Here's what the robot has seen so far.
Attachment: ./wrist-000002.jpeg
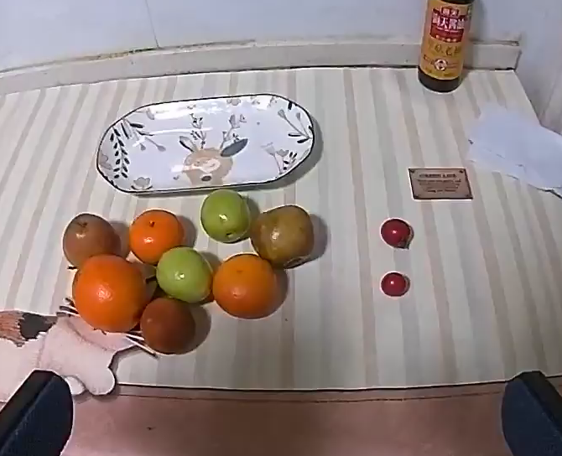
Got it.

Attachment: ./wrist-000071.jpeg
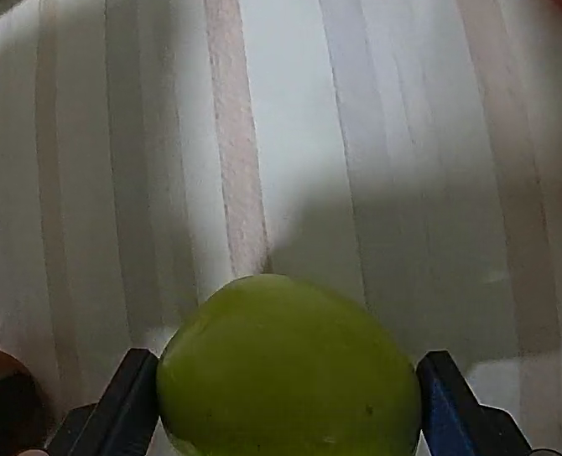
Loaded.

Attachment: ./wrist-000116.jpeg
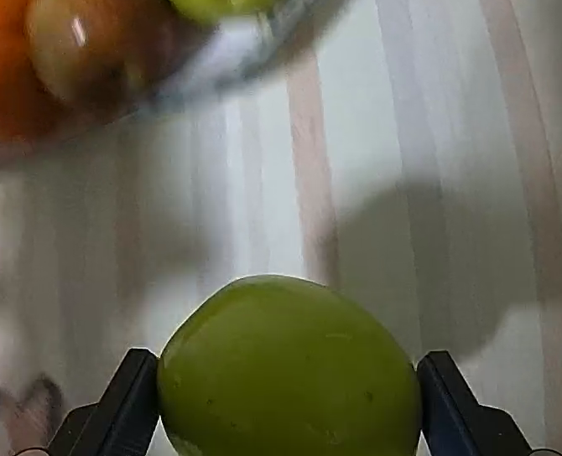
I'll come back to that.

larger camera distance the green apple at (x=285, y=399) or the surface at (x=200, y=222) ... The surface at (x=200, y=222).
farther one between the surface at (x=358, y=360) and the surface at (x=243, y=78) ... The surface at (x=243, y=78).
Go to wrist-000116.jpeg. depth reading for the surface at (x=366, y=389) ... 8.9 cm.
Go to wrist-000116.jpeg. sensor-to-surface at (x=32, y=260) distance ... 23.6 cm.
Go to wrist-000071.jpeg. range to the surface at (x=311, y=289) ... 10.7 cm.
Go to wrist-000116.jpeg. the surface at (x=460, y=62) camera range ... 17.6 cm.
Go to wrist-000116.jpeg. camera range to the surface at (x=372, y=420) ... 8.8 cm.
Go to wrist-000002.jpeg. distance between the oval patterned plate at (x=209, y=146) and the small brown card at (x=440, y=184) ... 28.5 cm.
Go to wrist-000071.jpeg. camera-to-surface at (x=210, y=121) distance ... 16.1 cm.
